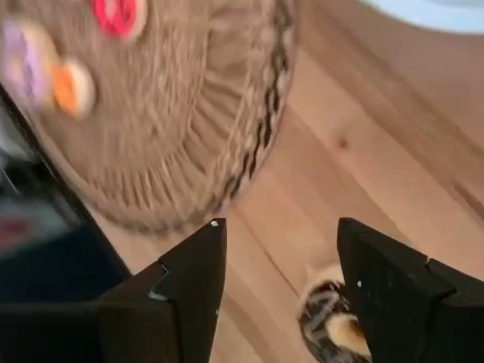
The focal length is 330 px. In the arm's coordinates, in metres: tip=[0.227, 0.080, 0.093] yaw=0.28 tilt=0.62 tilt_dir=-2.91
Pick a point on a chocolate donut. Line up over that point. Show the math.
Chocolate donut: pixel (334, 323)
Where the gripper would land: (375, 167)
Gap right in the picture ≈ -0.008 m
Gap up in the picture ≈ -0.096 m
Picture right, in the arm's axes = (cos(yaw), sin(yaw)) = (cos(0.28), sin(0.28)) = (0.961, 0.276)
Picture up, in the arm's axes = (-sin(yaw), cos(yaw)) = (-0.276, 0.961)
Move = gap right · picture right + gap up · picture up = -0.008 · (0.961, 0.276) + (-0.096) · (-0.276, 0.961) = (0.019, -0.094) m
Goal = tip + move = (0.227, 0.080) + (0.019, -0.094) = (0.246, -0.014) m
Distance to move = √(0.019² + (-0.094)²) = 0.096 m
Lined up before the move (within 0.02 m)? 0.096 ≥ 0.02, so no
